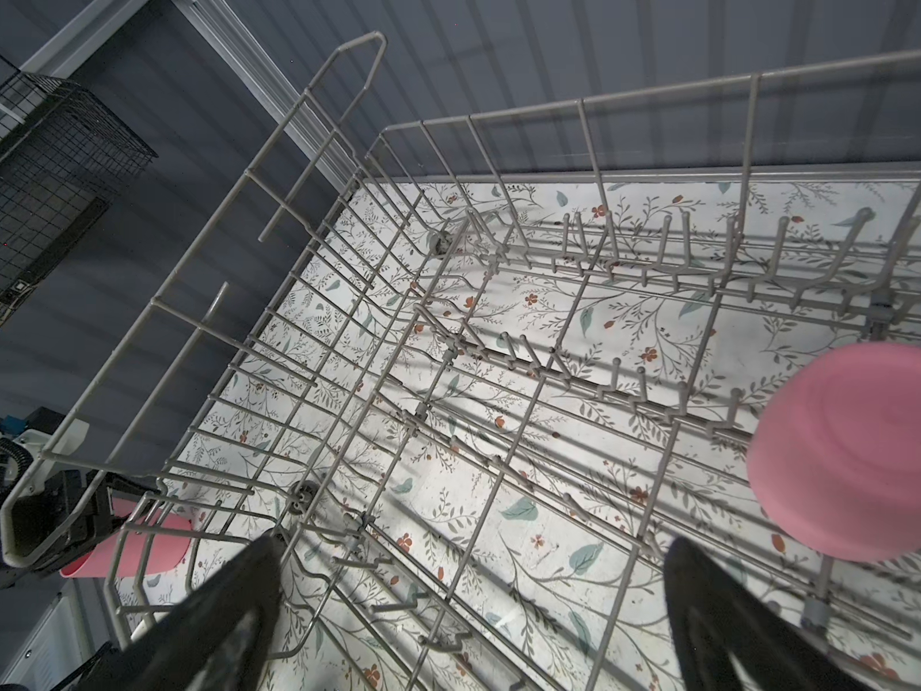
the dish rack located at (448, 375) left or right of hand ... left
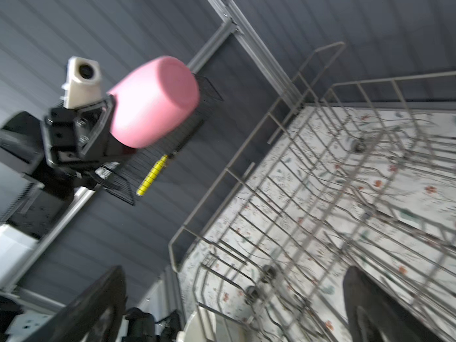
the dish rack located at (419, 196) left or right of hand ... right
